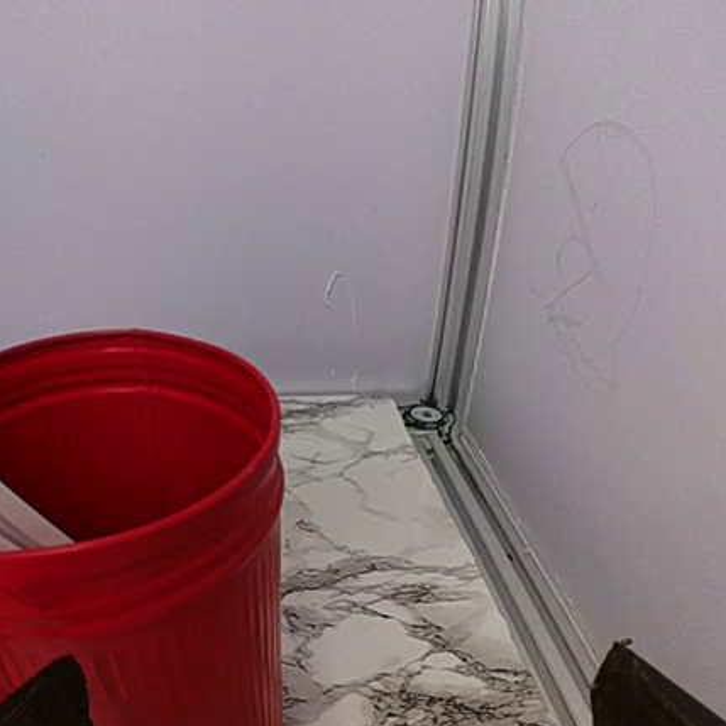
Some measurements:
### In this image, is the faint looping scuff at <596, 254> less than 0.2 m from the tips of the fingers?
No.

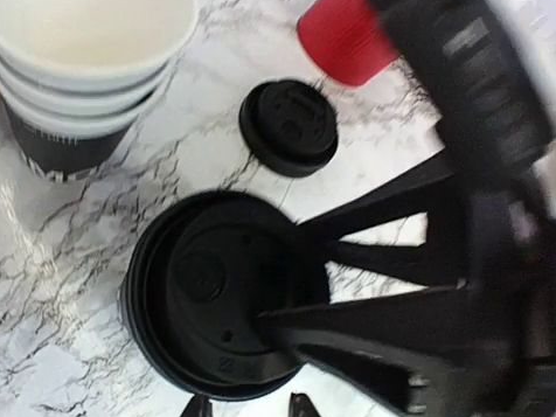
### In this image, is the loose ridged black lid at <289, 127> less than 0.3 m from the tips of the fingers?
Yes.

